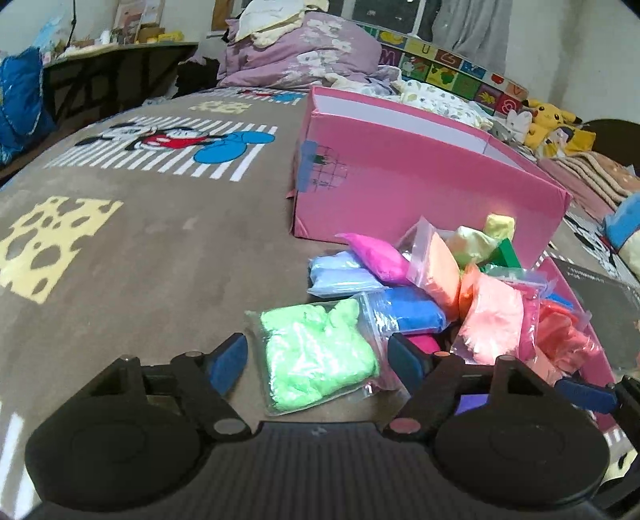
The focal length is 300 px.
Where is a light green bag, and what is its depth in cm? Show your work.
Position in the image: (316, 352)
Endpoints: (265, 364), (366, 341)
Size in pixels = sqrt((366 - 265)^2 + (364 - 341)^2) = 104 px
Physical size ≈ 5.4 cm
Depth = focal length * physical size / size in pixels = 300 * 5.4 / 104 = 15.6 cm
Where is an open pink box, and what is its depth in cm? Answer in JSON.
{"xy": [420, 180], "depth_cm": 21.8}
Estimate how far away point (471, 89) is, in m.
1.414
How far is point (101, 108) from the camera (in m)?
1.371
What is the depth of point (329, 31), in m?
0.999
